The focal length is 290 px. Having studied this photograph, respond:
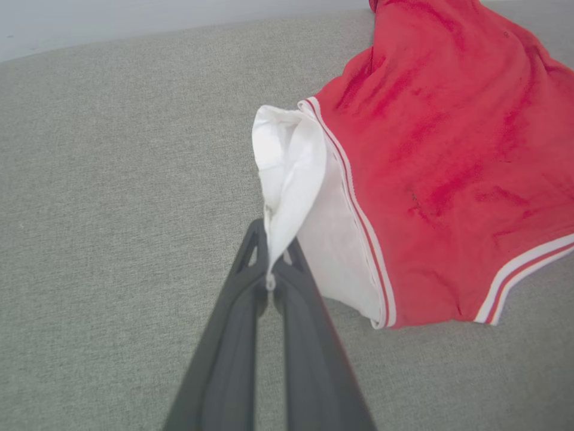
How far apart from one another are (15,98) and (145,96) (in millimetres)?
151

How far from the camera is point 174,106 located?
27.6cm

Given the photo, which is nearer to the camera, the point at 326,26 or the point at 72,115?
the point at 72,115

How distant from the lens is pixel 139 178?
0.238 metres

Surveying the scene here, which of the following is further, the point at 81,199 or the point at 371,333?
the point at 81,199

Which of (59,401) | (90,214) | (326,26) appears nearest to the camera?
(59,401)

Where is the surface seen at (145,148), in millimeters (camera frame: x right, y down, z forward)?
(-125, -59, 251)

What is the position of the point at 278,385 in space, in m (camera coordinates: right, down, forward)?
(-0.006, 0.106, 0.182)

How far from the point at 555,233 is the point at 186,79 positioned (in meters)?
0.357

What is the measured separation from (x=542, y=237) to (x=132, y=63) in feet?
1.398

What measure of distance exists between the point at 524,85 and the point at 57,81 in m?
0.493

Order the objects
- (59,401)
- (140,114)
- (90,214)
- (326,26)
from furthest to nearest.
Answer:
(326,26)
(140,114)
(90,214)
(59,401)

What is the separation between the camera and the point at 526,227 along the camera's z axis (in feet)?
0.726

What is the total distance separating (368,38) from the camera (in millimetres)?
336

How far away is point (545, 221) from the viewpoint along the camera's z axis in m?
0.223

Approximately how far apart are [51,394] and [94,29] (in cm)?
57.1

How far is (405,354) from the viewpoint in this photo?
0.639ft

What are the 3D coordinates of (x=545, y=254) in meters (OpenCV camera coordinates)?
(0.195, 0.029, 0.218)

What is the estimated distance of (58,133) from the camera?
0.861 ft

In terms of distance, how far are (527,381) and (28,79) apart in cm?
54.2

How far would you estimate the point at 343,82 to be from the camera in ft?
0.905

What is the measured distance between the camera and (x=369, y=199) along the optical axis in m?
0.227

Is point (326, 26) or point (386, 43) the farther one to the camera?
point (326, 26)
